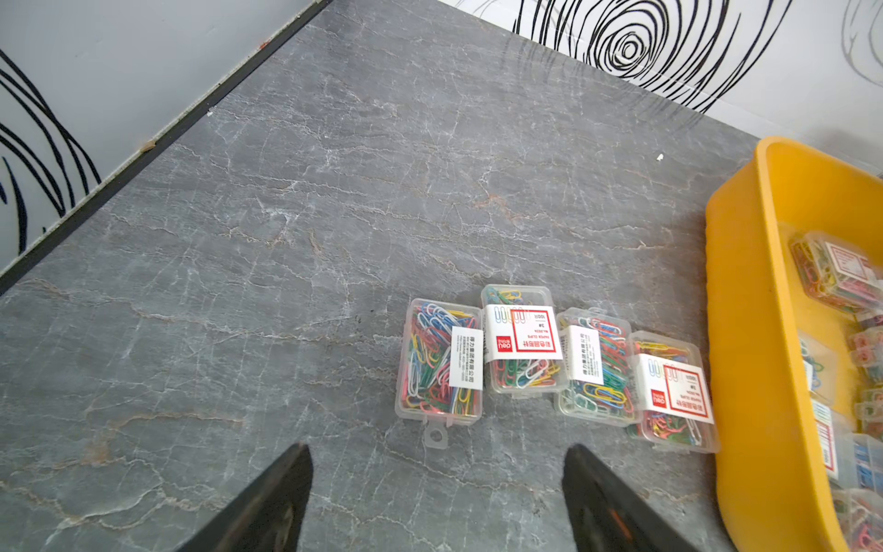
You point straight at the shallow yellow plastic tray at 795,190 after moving 0.354 m right and 0.024 m up.
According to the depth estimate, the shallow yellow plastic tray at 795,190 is 0.306 m from the camera.
